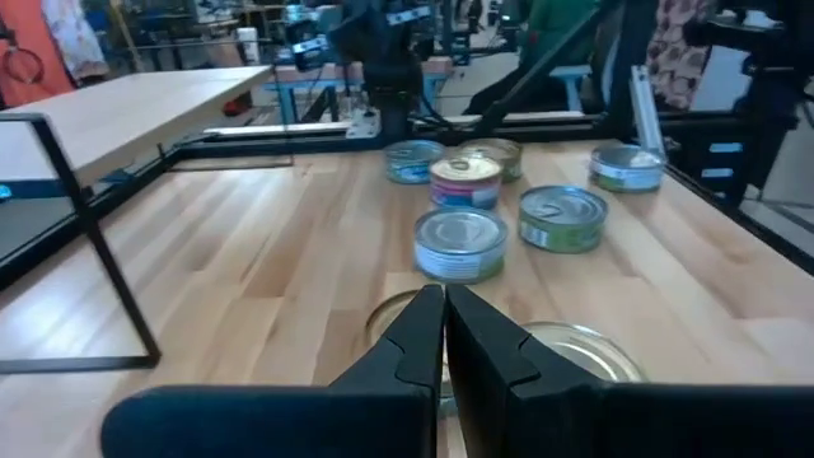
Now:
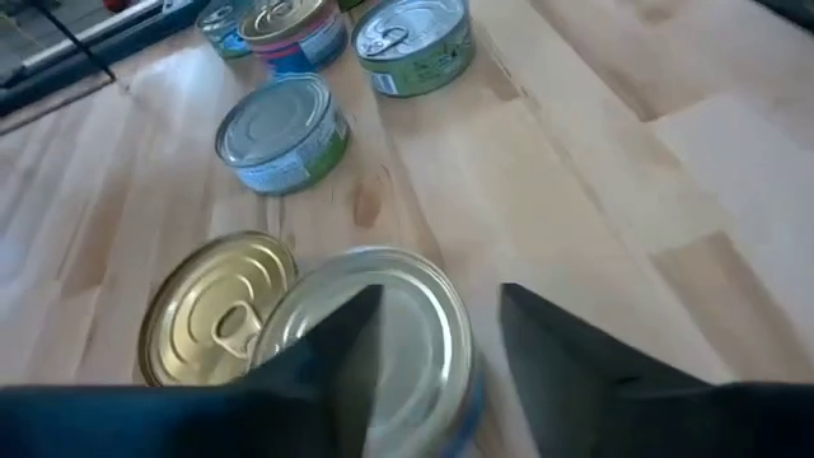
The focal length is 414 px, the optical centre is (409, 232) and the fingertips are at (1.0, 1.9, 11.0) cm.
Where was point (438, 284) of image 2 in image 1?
[610, 358]
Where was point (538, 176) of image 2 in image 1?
[658, 329]
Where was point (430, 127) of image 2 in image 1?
[571, 276]
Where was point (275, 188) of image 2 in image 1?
[445, 276]
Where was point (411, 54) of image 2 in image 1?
[569, 224]
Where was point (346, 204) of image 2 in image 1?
[505, 303]
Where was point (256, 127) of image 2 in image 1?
[442, 231]
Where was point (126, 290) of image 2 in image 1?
[306, 308]
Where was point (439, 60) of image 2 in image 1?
[583, 235]
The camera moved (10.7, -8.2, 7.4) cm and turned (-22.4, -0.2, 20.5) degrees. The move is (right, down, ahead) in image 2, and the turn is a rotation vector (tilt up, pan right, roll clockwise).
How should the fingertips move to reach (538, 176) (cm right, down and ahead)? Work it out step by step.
Same point in image 1: (658, 329)
Lens distortion: small
Without the rotation = (658, 329) rotated by (22.4, 0.2, -20.5) degrees = (656, 71)
Shift in x = 656 − 538 = 118 px
Pixels from centre = 656 − 409 = 247 px
Depth = (focal length × move right − pixels from centre × move ahead) ÷ shift = (414 × 10.7 − 247 × 7.4) ÷ 118 = (4429.8 − 1827.8) ÷ 118 = 2602 ÷ 118 = 22.1 cm
Right of the camera = (x − centre x) × depth ÷ focal length = (538 − 409) × 22.1 ÷ 414 = 6.9 cm
Down from the camera = (y − centre y) × depth ÷ focal length = (176 − 232) × 22.1 ÷ 414 = -3.0 cm
Offset = (right, down, depth) − fingertips = (6.9, -3.0, 22.1) − (1.0, 1.9, 11.0) = (5.9, -4.9, 11.1) cm
If I closed now, would that point be between the fingertips? no
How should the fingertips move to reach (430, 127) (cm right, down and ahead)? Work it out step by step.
Same point in image 1: (571, 276)
Lens distortion: small
Without the rotation = (571, 276) rotated by (22.4, 0.2, -20.5) degrees = (558, 49)
Shift in x = 558 − 430 = 128 px
Pixels from centre = 558 − 409 = 149 px
Depth = (focal length × move right − pixels from centre × move ahead) ÷ shift = (414 × 10.7 − 149 × 7.4) ÷ 128 = (4429.8 − 1102.6) ÷ 128 = 3327.2 ÷ 128 = 26.0 cm
Right of the camera = (x − centre x) × depth ÷ focal length = (430 − 409) × 26.0 ÷ 414 = 1.3 cm
Down from the camera = (y − centre y) × depth ÷ focal length = (127 − 232) × 26.0 ÷ 414 = -6.6 cm
Offset = (right, down, depth) − fingertips = (1.3, -6.6, 26.0) − (1.0, 1.9, 11.0) = (0.3, -8.5, 15.0) cm
If I closed now, would that point be between the fingertips? no
